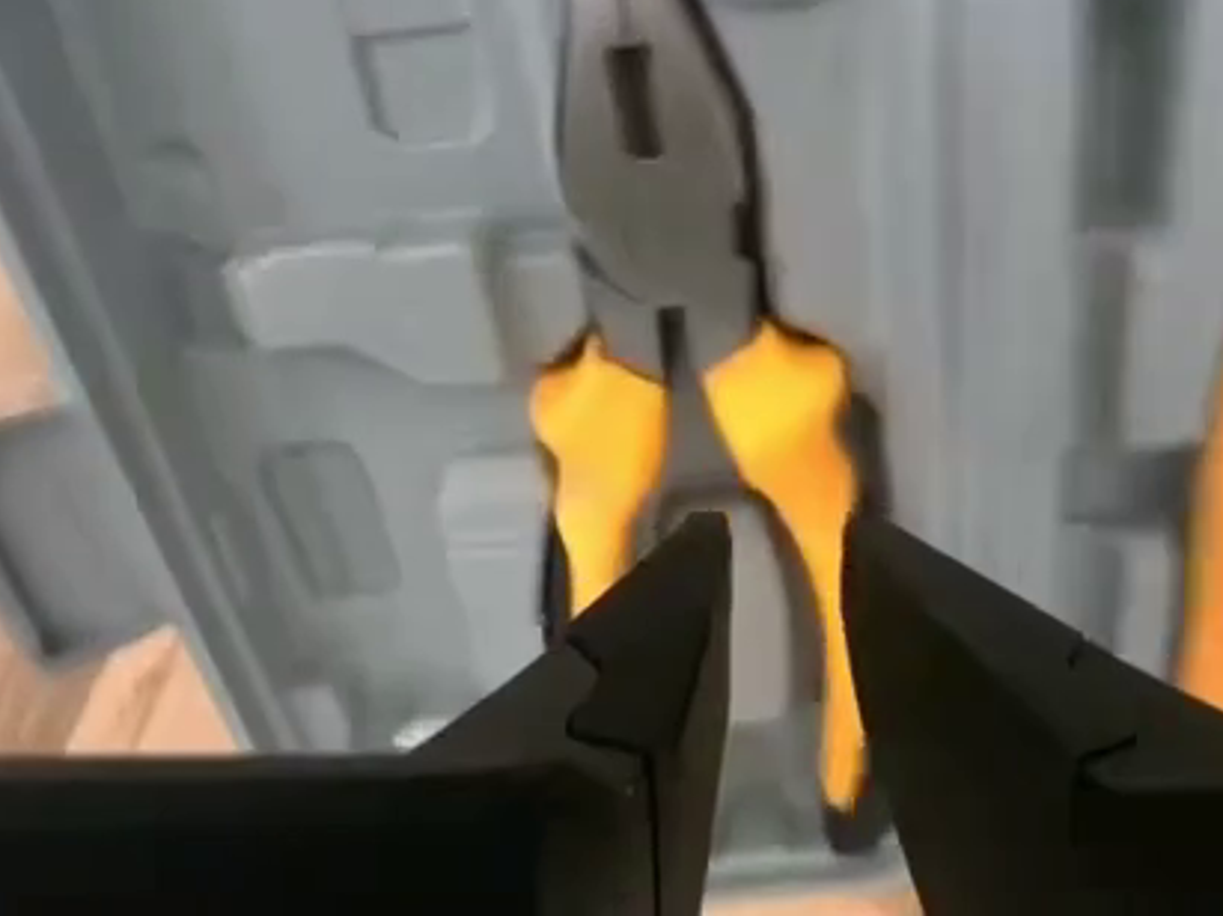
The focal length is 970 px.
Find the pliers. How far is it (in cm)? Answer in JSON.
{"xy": [653, 111], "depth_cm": 12.8}
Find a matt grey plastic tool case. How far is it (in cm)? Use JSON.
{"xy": [227, 28], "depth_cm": 13.1}
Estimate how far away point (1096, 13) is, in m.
0.12
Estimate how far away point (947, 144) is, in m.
0.13
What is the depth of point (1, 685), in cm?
19.0
